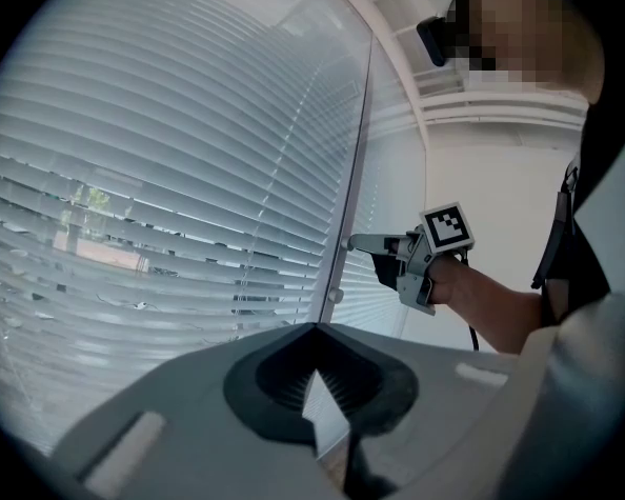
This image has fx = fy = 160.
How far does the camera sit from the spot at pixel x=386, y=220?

Estimated at 55.2 centimetres.

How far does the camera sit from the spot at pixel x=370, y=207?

Estimated at 45.3 centimetres.

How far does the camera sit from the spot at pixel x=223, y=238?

Estimated at 18.9 centimetres.

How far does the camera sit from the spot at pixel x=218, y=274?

Estimated at 18.8 centimetres.

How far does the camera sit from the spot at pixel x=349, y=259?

Estimated at 40.0 centimetres.

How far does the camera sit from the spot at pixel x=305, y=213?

Estimated at 27.8 centimetres.

